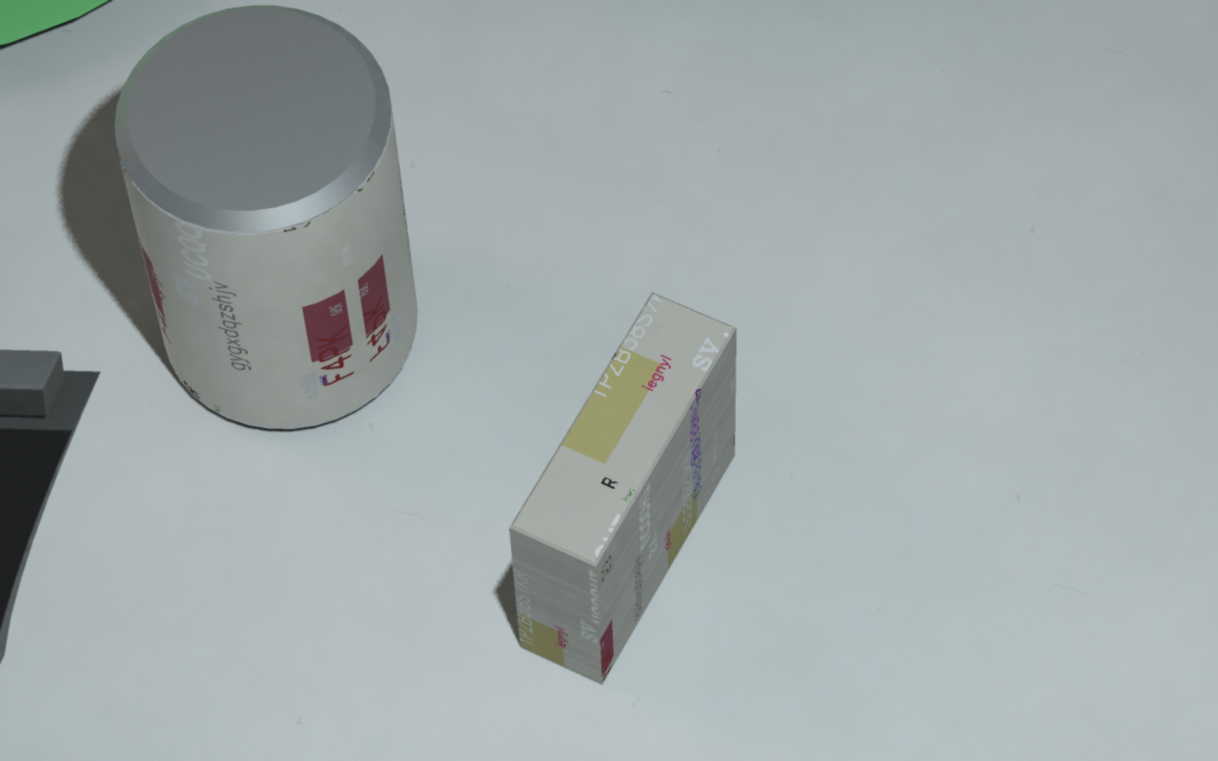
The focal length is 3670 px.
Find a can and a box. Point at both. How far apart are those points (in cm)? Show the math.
Can: pixel (270, 214), depth ≈ 95.9 cm
Box: pixel (625, 487), depth ≈ 96.0 cm
Offset across the image ≈ 11.7 cm
Depth offset = 96.0 - 95.9 = 0.1 cm
Total distance = sqrt(offset across the image^2 + depth offset^2) = sqrt(11.7^2 + 0.1^2) = 11.7 cm
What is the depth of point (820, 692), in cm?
100.5
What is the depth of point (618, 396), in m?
0.974
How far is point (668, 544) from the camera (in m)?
1.013
